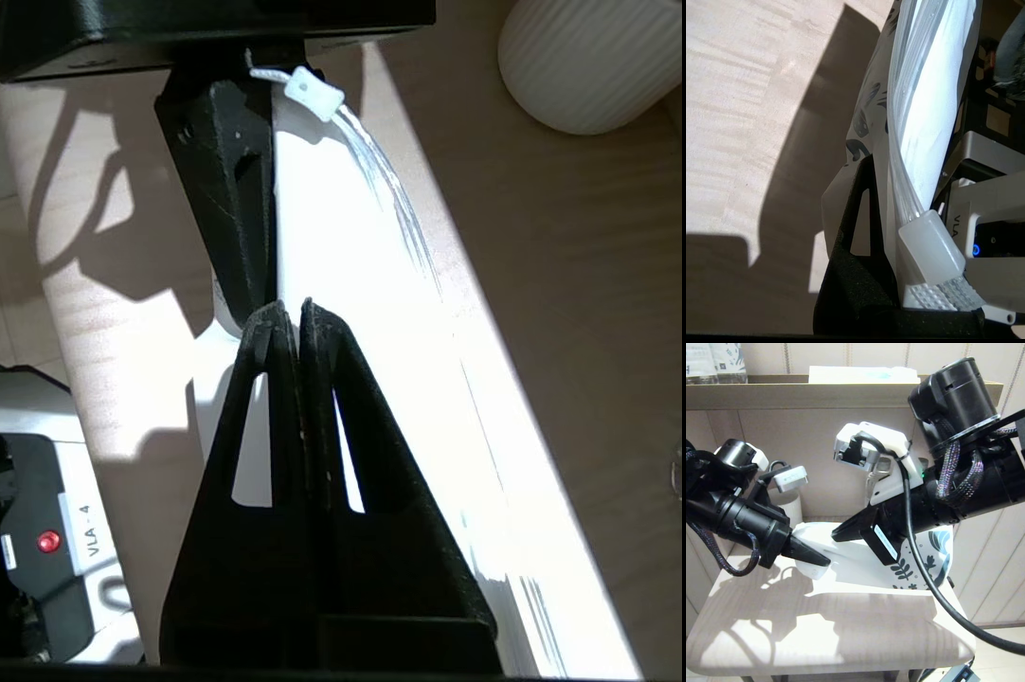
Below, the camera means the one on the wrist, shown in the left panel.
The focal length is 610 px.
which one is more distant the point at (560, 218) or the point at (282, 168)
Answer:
the point at (560, 218)
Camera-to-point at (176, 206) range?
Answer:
0.311m
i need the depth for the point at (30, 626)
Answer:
0.741m
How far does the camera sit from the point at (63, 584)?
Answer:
0.733m
